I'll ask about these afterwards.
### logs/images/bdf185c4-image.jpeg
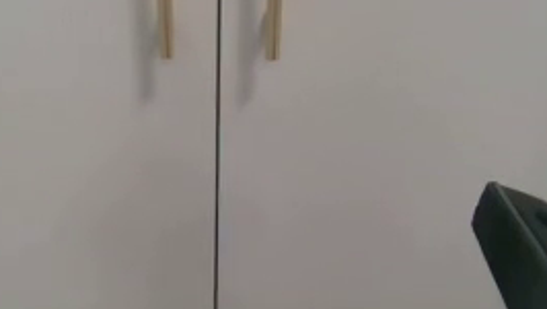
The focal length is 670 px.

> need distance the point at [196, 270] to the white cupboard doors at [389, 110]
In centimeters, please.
23.4
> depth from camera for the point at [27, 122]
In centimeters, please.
55.8
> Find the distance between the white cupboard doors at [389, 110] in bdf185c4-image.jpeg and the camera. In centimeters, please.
58.2
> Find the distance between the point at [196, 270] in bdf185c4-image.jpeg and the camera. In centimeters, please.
64.5
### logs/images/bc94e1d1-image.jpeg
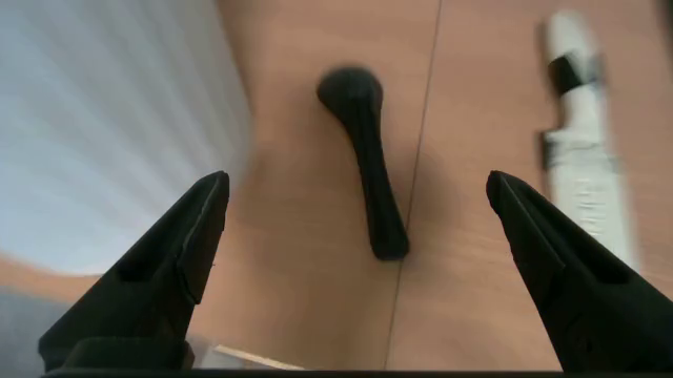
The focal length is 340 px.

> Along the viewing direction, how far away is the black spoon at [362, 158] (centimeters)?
20.3
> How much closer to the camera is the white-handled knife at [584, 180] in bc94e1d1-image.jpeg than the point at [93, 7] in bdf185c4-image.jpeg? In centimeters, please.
32.2
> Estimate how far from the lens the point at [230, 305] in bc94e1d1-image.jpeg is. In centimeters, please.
17.2
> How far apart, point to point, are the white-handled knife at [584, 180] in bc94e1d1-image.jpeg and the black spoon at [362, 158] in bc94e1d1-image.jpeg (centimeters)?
13.0
